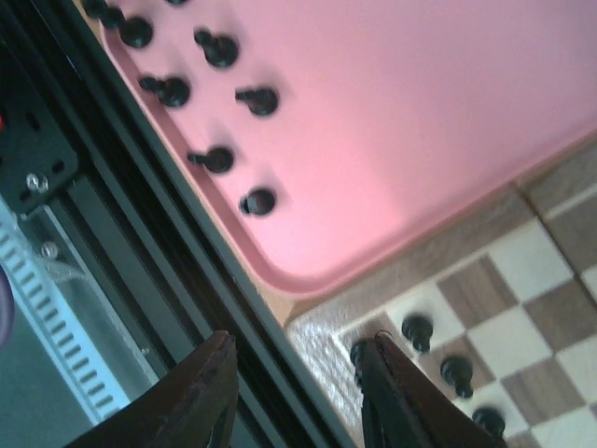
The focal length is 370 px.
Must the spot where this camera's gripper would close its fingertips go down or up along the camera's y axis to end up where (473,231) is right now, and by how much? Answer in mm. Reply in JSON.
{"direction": "up", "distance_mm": 30}

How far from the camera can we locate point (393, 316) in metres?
0.194

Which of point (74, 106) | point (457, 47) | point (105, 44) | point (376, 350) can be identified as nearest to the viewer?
point (376, 350)

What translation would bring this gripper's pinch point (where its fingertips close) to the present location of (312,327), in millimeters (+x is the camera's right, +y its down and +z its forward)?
(6, 24, 109)

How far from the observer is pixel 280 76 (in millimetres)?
211

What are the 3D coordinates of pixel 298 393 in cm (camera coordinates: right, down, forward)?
(-0.1, 12.1, 26.0)

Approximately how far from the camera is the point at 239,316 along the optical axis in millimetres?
262

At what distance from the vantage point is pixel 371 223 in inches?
8.34

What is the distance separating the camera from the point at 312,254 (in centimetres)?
22.1

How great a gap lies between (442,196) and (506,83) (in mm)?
66

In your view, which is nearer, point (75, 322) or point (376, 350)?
point (376, 350)

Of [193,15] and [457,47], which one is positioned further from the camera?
[193,15]

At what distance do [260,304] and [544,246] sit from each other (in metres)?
0.173

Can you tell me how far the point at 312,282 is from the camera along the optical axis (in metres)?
0.220

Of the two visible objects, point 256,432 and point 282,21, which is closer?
point 282,21

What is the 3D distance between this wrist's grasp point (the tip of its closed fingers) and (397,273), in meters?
0.108

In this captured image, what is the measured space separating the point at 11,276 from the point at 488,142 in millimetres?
337

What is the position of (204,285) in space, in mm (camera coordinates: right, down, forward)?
(-66, 43, 257)

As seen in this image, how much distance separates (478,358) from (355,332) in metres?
0.065

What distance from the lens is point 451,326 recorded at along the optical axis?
18.9 centimetres

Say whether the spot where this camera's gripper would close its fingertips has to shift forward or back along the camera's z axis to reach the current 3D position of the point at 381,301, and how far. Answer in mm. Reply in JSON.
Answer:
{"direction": "forward", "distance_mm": 99}

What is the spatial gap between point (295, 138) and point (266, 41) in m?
0.058

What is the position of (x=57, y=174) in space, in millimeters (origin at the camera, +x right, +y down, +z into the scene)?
(-162, -33, 242)

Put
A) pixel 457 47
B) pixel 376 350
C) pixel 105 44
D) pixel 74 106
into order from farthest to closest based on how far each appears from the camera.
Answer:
pixel 74 106, pixel 105 44, pixel 457 47, pixel 376 350

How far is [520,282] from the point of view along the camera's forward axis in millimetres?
180

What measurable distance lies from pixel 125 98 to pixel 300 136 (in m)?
0.134

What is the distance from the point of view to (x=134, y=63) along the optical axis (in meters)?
0.224
